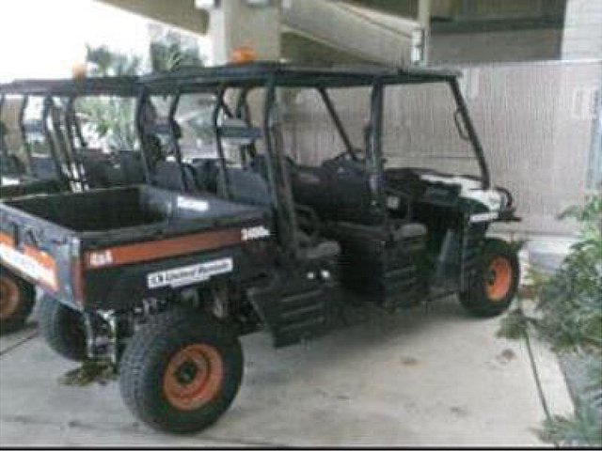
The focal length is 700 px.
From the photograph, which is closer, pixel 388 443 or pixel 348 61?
pixel 388 443

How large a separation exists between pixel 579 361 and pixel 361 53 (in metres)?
12.5

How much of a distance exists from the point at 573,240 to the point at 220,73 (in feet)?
13.4

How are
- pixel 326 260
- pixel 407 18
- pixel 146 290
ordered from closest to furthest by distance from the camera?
pixel 146 290 < pixel 326 260 < pixel 407 18

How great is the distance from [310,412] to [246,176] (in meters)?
1.27

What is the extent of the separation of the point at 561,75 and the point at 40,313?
16.1 ft

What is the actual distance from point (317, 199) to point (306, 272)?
36.8 inches

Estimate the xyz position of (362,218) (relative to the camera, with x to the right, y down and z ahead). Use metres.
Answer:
(0.37, -0.04, 4.20)

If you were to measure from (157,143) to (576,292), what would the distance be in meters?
2.83

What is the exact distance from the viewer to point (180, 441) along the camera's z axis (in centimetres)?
328

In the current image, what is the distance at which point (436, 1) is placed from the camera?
648 inches

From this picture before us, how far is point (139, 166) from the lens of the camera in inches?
227

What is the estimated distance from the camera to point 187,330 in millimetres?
3246

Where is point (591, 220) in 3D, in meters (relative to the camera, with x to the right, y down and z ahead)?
(1.71, -0.03, 4.15)

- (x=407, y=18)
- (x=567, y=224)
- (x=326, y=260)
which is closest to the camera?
(x=326, y=260)

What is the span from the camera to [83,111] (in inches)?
325

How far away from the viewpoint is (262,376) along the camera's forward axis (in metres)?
4.00

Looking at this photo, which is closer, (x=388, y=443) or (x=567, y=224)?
(x=388, y=443)

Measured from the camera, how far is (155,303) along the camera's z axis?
11.2 feet

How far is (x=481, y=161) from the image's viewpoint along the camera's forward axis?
4.58 metres

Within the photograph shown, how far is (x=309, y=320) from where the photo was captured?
3709 millimetres

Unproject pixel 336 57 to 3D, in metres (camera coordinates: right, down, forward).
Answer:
(1.04, -4.94, 20.73)

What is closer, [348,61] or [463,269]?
[463,269]
